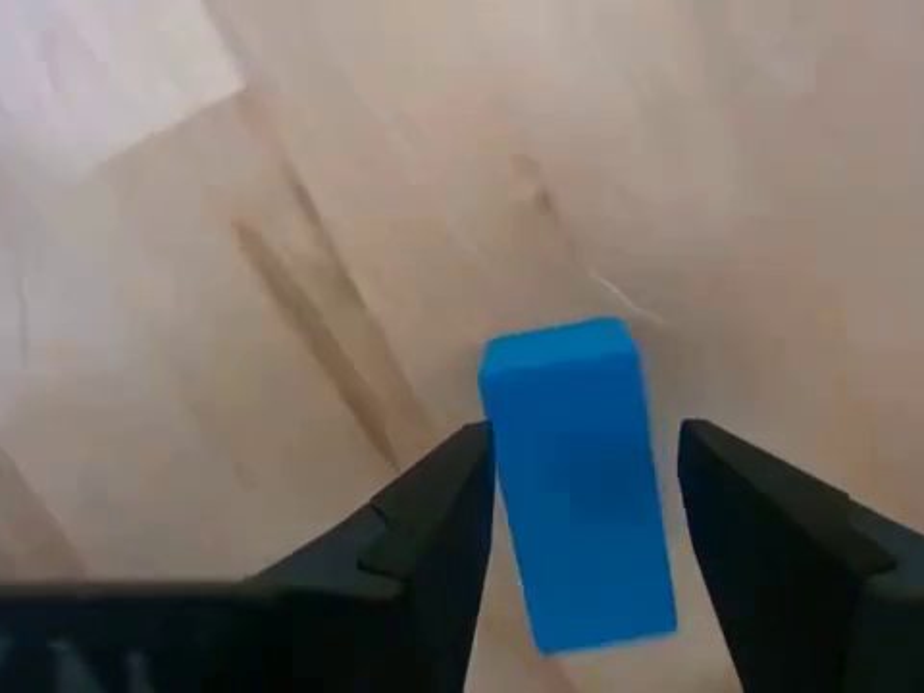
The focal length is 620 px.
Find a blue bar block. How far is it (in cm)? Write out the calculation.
Location: (578, 480)
Edges: (506, 499), (656, 473)
Apparent size = sqrt((656 - 506)^2 + (499 - 473)^2) = 152 px
True size: about 2.8 cm
Distance from the camera = focal length * true size / apparent size = 620 * 2.8 / 152 = 11.4 cm
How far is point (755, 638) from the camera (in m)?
0.079
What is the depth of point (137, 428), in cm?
14.7
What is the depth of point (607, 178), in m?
0.135
